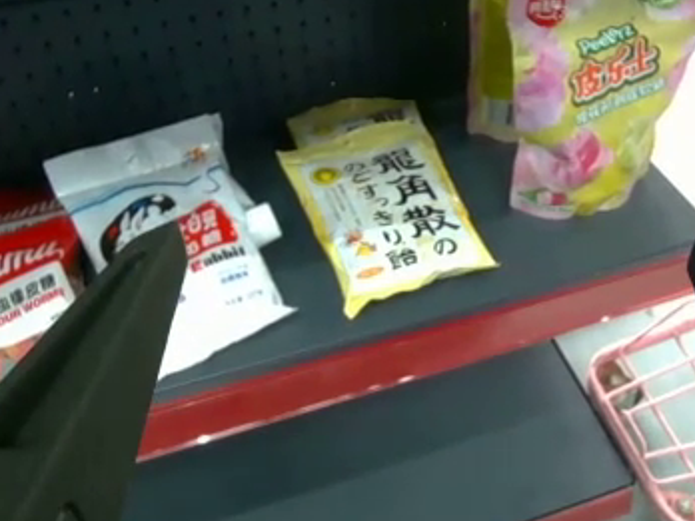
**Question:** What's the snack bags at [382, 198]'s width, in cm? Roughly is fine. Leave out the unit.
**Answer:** 13

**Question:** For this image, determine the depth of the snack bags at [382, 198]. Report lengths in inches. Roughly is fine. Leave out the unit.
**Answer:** 22

